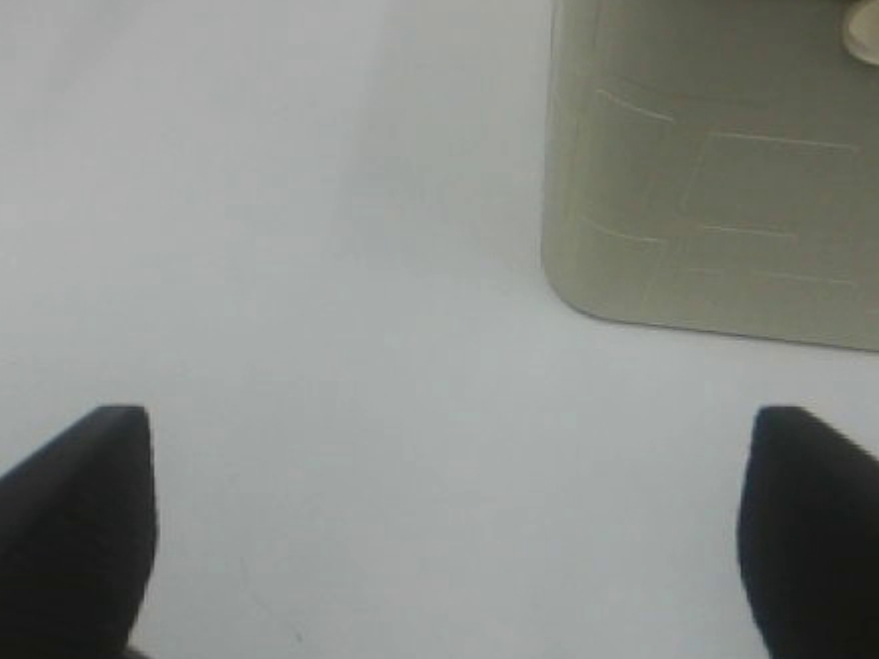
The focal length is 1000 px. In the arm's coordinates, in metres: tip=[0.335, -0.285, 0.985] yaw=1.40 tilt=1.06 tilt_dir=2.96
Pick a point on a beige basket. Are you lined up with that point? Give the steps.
Beige basket: pixel (809, 173)
Going straight down, the gripper lands: below the image
Error right in the image: about 0.125 m
Error up in the image: about 0.167 m
Image right, in the arm's axes = (cos(yaw), sin(yaw)) = (cos(1.40), sin(1.40)) = (0.170, 0.985)
Image up, in the arm's axes = (-sin(yaw), cos(yaw)) = (-0.985, 0.170)
Move = error right * image right + error up * image up = 0.125 * (0.170, 0.985) + 0.167 * (-0.985, 0.170) = (-0.143, 0.152) m
Goal = tip + move = (0.335, -0.285) + (-0.143, 0.152) = (0.192, -0.133) m
Length of the move = sqrt((-0.143)^2 + 0.152^2) = 0.209 m
Lined up (within 0.02 m)? 0.209 >= 0.02, so no
